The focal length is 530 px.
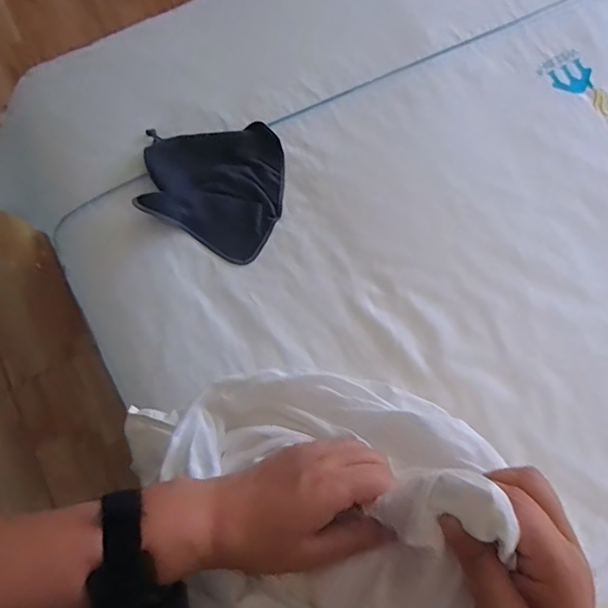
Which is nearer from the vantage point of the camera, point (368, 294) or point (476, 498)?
point (476, 498)

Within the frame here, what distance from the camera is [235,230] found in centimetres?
85.6

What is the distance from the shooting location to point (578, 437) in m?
0.786

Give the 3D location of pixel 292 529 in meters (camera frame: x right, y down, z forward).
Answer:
(-0.007, 0.142, 0.333)

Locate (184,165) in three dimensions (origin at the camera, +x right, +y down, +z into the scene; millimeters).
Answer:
(-187, -220, 842)

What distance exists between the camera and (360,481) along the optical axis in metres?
0.345

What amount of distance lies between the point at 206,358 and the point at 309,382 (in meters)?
0.396

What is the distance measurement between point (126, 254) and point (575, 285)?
2.409 ft

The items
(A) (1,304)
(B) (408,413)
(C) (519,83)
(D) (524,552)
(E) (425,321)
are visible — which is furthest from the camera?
(A) (1,304)

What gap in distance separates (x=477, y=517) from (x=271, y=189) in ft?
2.246

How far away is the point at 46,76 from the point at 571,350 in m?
1.007

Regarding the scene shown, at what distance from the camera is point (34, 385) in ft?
4.934

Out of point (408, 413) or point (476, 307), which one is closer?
point (408, 413)

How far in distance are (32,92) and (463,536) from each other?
1025 mm

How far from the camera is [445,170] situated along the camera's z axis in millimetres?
905

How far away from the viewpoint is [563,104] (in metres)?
0.914

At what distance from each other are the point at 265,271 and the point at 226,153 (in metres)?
0.206

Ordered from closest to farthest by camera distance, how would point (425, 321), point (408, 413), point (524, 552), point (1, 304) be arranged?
1. point (524, 552)
2. point (408, 413)
3. point (425, 321)
4. point (1, 304)

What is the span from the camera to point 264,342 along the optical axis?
32.71 inches

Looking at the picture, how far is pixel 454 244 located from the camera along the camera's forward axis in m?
0.873

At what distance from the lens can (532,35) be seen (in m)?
0.957

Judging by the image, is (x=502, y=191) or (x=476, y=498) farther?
(x=502, y=191)

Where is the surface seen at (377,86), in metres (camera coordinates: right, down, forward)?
(0.132, -0.388, 0.932)
